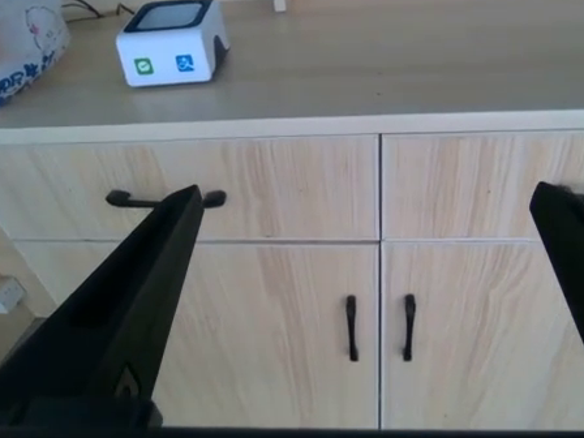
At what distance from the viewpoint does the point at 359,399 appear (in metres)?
0.633

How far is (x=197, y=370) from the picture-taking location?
64.8 cm

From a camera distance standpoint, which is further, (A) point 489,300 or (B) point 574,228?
(A) point 489,300

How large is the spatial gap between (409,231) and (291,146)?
0.149m

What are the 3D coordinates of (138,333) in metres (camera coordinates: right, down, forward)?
(-0.029, 0.022, 0.085)

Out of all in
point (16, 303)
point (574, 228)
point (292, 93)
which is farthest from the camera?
point (16, 303)

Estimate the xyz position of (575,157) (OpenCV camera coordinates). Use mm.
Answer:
(247, -54, 346)

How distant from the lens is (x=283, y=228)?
0.441 m

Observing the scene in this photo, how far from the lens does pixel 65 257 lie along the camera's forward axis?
1.734 feet

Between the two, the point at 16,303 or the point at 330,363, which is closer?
the point at 330,363

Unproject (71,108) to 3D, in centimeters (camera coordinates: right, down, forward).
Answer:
(-20.6, -10.4, 42.6)

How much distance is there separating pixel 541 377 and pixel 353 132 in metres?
0.460

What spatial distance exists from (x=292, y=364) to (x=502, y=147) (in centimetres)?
40.2

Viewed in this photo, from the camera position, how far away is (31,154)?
426 mm

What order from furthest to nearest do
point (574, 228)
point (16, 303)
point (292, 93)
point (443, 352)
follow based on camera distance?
point (16, 303), point (443, 352), point (292, 93), point (574, 228)

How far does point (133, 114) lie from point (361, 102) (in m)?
0.204

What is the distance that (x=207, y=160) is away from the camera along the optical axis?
39.8cm

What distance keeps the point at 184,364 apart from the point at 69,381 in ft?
2.014

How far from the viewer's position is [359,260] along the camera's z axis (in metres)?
0.455

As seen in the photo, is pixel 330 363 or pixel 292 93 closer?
pixel 292 93

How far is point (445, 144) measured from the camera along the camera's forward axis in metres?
0.351

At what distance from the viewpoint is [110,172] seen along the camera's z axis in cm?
42.8

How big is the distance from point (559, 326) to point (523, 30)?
1.153ft
